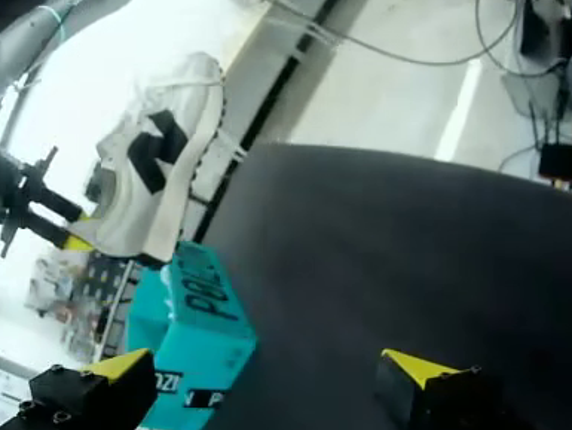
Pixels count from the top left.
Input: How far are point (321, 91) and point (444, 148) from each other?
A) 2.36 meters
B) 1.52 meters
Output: B
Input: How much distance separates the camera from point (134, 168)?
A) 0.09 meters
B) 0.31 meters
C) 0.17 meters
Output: B
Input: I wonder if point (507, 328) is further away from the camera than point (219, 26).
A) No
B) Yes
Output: A
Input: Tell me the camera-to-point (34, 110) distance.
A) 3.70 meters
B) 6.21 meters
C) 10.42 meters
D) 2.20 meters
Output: D
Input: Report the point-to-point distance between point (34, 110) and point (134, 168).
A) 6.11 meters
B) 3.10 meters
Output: B
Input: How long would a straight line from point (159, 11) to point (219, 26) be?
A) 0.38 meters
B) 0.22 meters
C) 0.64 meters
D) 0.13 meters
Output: C
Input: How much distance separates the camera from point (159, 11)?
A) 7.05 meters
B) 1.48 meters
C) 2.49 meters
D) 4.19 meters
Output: C
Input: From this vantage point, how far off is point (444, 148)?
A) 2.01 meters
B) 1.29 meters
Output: B
